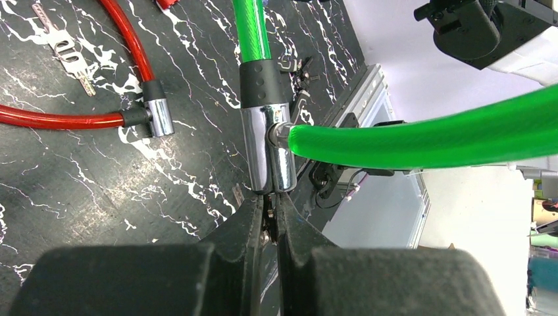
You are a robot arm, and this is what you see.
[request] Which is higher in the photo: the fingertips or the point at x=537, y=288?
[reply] the fingertips
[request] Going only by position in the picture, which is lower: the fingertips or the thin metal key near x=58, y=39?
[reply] the fingertips
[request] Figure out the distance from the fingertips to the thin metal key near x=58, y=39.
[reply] 0.258 meters
